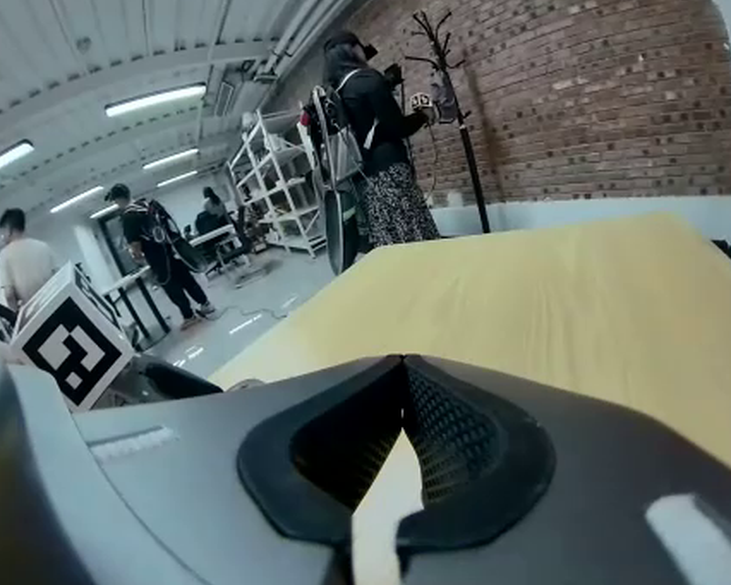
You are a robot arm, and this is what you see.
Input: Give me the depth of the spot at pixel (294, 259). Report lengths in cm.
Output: 364.7
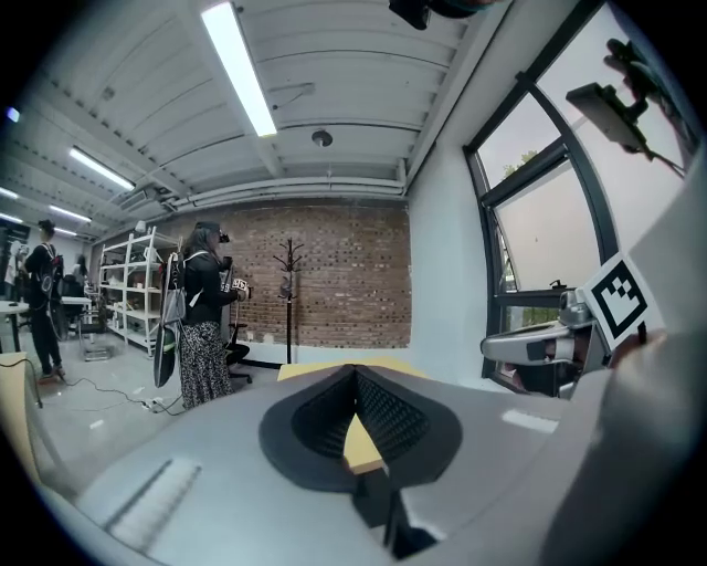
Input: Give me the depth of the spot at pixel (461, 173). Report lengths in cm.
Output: 122.5
